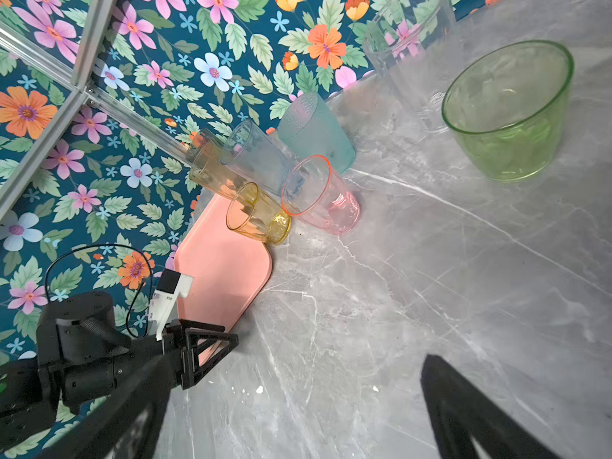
What's the left-right and up-down distance between where the gripper is pointing and the teal tumbler at (309,129)? Reply in plain English.
=> 2.6 cm to the right and 3.4 cm up, roughly.
fingertips to the teal tumbler at (309,129), forward component along the approach axis only? Reply in plain English.
=> Approximately 30.3 cm.
